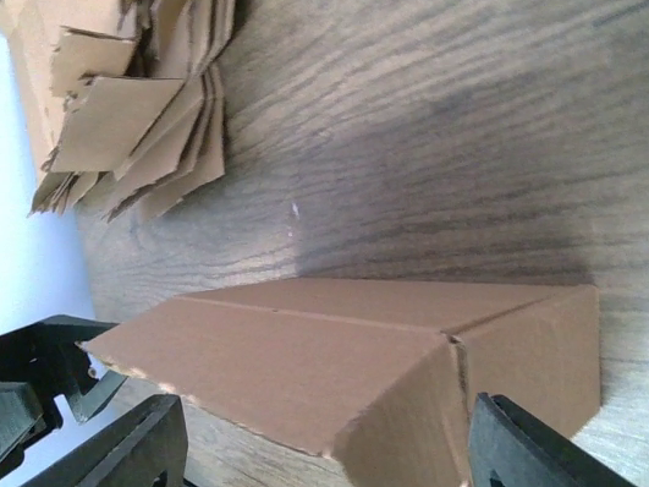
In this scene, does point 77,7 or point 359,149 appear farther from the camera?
point 77,7

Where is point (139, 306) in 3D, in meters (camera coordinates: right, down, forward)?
(-0.213, 0.073, 0.546)

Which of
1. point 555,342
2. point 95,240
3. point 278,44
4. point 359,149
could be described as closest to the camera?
point 555,342

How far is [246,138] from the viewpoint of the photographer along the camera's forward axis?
0.339 metres

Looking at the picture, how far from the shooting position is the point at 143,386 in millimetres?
581

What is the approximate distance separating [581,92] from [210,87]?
0.842ft

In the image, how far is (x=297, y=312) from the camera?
0.176 metres

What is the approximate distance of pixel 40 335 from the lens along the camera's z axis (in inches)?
10.94

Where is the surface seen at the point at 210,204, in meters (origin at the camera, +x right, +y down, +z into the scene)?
(-0.093, -0.031, 0.390)

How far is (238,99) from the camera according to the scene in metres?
0.338

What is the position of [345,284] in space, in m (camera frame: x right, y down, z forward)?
(0.011, 0.022, 0.253)

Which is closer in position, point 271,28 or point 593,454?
point 593,454

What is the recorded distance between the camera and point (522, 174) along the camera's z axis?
0.645 feet

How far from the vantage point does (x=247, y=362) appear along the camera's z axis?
5.76 inches

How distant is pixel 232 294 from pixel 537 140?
0.519 ft

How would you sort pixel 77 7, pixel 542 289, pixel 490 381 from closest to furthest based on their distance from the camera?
pixel 490 381, pixel 542 289, pixel 77 7

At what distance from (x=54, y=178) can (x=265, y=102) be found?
351mm

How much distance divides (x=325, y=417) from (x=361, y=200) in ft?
0.573

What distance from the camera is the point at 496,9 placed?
19.5cm

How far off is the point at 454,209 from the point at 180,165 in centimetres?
20.5

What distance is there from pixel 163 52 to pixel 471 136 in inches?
10.75

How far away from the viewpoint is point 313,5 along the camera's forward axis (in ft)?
0.886
